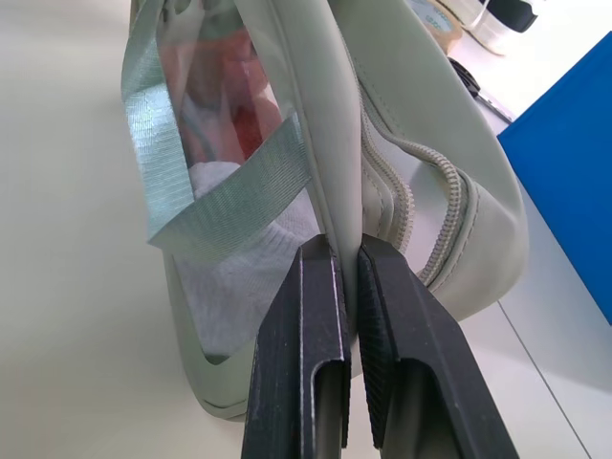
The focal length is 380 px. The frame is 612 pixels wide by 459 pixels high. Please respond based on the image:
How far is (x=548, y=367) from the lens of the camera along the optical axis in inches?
11.51

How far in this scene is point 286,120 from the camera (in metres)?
0.094

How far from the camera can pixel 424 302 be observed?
6.6cm

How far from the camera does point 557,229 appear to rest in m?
0.398

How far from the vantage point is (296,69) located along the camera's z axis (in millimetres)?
92

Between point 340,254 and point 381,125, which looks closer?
point 340,254

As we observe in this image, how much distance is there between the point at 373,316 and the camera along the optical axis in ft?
0.218

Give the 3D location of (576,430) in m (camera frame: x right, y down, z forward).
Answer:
(0.197, 0.145, 0.267)

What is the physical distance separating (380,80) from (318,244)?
0.078 m

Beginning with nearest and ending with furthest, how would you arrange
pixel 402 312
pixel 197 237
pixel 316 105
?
pixel 402 312, pixel 316 105, pixel 197 237

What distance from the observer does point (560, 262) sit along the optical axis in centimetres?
38.6

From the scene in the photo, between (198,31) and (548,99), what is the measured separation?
0.390 metres

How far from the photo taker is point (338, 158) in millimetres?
87

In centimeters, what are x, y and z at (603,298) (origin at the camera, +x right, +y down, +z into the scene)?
(29.5, 6.8, 36.4)

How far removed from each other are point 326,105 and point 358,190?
0.022 meters

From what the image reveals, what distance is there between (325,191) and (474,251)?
0.146 ft

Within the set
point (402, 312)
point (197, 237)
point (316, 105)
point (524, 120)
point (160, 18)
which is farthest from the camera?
point (524, 120)

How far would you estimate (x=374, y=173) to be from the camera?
0.103 meters

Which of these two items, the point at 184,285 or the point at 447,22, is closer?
the point at 184,285

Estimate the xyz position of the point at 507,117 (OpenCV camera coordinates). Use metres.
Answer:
(0.288, -0.157, 0.524)

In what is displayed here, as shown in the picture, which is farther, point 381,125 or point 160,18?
point 160,18

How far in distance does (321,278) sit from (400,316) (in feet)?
0.051
